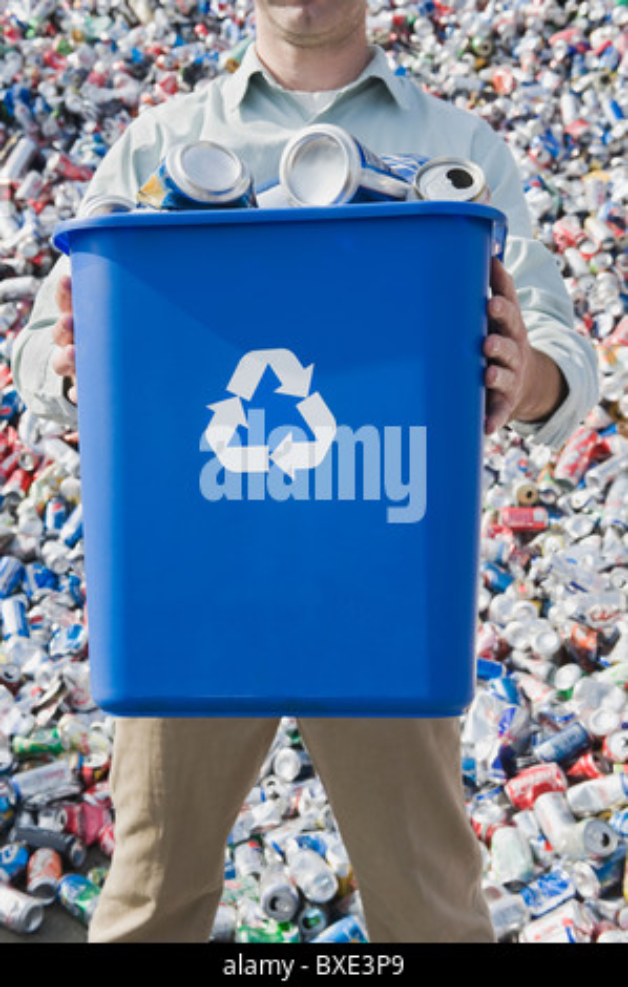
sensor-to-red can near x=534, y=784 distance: 3.08 m
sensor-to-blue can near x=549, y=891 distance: 2.86 m
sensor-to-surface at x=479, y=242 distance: 1.92 m
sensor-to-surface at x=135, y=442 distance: 1.94 m
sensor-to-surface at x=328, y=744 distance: 2.25 m
